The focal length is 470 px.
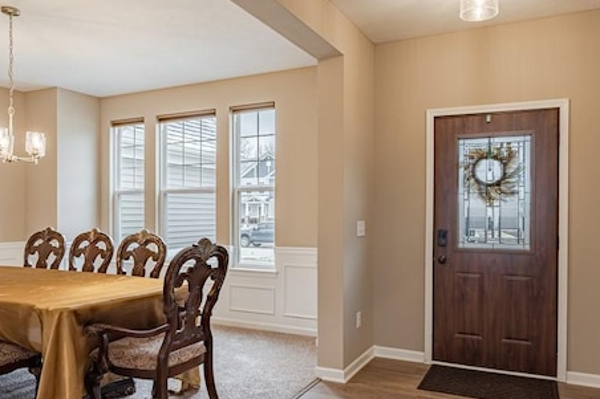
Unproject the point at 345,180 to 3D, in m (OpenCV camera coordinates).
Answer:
(0.33, -0.13, 3.44)

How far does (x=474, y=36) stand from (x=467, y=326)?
87.8 inches

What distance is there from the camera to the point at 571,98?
11.0ft

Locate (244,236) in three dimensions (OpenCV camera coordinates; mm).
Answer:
(-606, 413, 5201)

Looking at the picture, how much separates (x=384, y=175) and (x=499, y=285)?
1.24 metres

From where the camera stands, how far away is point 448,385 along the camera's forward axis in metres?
3.26

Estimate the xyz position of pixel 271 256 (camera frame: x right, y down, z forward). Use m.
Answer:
(-0.31, 0.62, 5.06)

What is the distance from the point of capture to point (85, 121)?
5.86m

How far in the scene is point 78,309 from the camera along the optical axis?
239 cm

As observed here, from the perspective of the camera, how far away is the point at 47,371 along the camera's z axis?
2.31 meters

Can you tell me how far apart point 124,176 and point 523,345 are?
4.81 meters

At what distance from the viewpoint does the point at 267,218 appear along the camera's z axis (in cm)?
508

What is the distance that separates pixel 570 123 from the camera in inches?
132

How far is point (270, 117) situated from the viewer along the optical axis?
5067 millimetres

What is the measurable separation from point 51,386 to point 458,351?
2.81 metres

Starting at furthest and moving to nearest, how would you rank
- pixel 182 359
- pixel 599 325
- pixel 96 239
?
pixel 96 239 → pixel 599 325 → pixel 182 359

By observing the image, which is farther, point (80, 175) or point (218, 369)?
point (80, 175)

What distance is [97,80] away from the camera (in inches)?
207

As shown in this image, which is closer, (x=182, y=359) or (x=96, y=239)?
(x=182, y=359)

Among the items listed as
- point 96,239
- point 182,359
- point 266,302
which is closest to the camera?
point 182,359

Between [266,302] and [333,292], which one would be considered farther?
[266,302]

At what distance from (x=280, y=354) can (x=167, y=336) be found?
1.77m

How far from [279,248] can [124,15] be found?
2.54 meters
